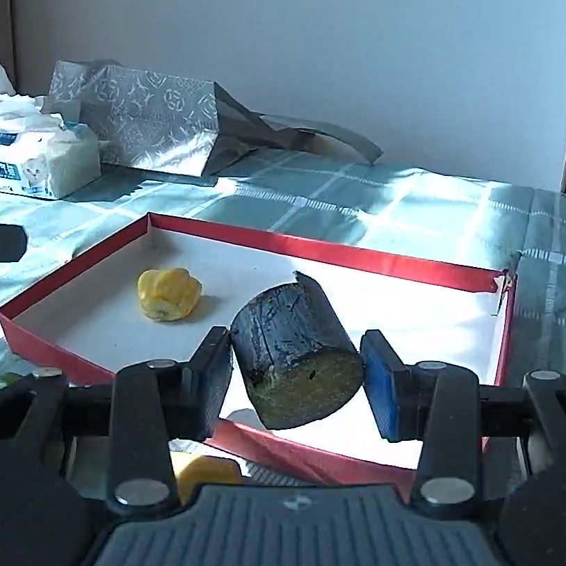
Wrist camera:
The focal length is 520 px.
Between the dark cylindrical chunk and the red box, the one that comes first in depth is the dark cylindrical chunk.
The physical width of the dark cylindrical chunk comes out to 2.8 centimetres.
